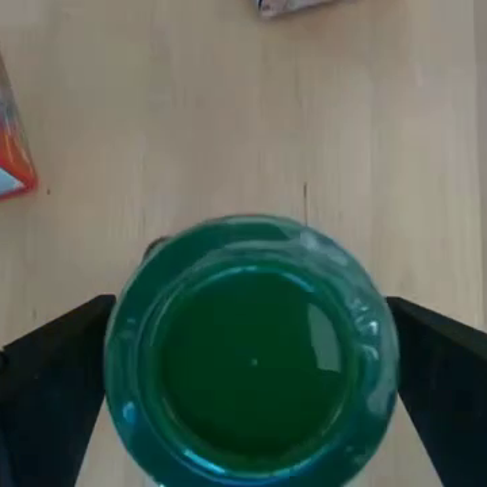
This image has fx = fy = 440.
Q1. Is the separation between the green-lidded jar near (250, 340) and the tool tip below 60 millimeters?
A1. Yes.

